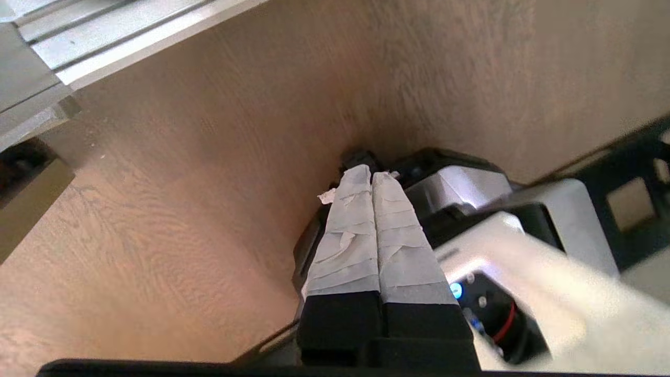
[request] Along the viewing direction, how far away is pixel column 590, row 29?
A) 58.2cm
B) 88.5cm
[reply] B
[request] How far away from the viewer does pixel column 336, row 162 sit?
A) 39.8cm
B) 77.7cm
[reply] B
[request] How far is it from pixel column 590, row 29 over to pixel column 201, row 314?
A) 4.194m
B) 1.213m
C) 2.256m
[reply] B
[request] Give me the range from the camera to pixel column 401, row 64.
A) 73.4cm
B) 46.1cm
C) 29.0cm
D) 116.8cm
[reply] A
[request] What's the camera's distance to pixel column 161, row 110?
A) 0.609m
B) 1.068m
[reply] A
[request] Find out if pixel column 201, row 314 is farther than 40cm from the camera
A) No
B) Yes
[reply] B
